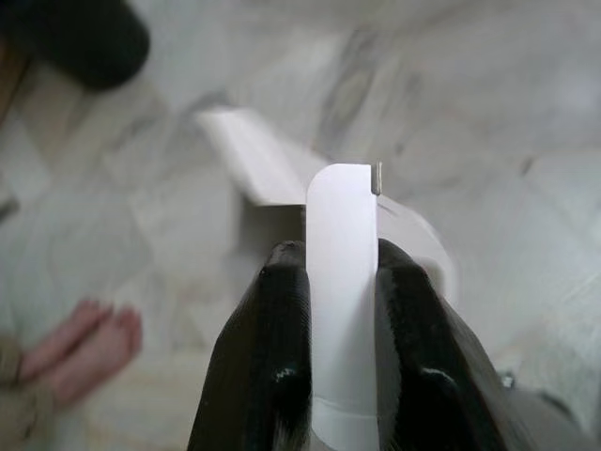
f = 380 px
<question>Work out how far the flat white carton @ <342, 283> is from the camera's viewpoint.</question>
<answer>around 0.08 m</answer>
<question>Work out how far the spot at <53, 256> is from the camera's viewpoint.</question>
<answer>around 0.90 m</answer>
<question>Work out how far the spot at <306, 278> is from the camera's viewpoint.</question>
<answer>around 0.08 m</answer>
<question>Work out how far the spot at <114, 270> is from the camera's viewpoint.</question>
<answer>around 0.86 m</answer>
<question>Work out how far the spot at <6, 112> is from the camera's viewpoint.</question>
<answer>around 1.00 m</answer>
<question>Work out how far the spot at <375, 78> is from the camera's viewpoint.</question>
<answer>around 0.83 m</answer>
